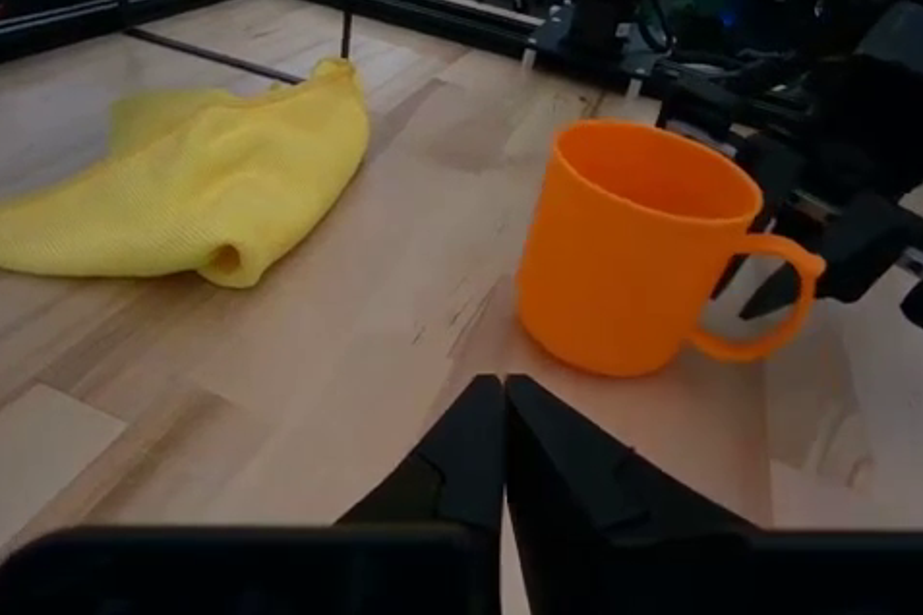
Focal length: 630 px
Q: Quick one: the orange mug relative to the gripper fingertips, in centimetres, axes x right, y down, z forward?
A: (4.9, -3.5, 14.1)
